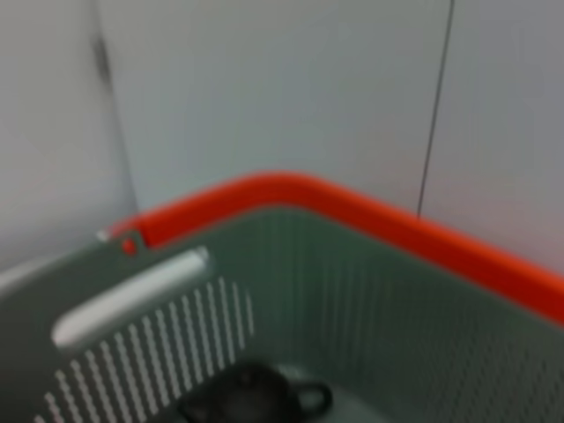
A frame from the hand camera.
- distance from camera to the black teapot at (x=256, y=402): 0.40 meters
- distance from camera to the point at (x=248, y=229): 0.38 meters
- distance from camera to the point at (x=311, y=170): 0.47 meters
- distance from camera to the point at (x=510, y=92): 0.32 meters
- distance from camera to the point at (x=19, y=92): 0.61 meters
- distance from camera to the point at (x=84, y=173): 0.69 meters
